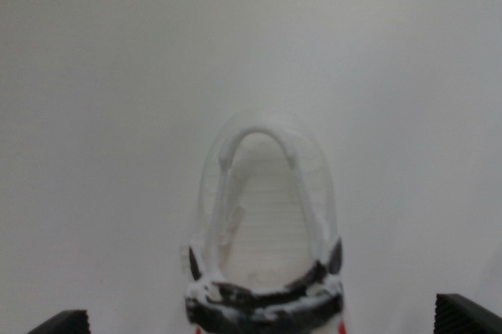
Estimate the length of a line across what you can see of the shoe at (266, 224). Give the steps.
Actual size ≈ 5.4 cm
Opposite edges: (194, 227), (335, 222)
Size in pixels = √((335 − 194)² + (227 − 222)²) = 141 px
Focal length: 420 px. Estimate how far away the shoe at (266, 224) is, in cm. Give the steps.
Depth = focal length × actual size / size in pixels = 420 × 5.4 / 141 = 16.1 cm
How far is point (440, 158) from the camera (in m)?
0.16
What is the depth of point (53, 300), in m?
0.17
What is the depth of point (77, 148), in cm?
16.9
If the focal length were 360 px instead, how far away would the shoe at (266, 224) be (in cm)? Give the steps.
Depth = focal length × actual size / size in pixels = 360 × 5.4 / 141 = 13.8 cm
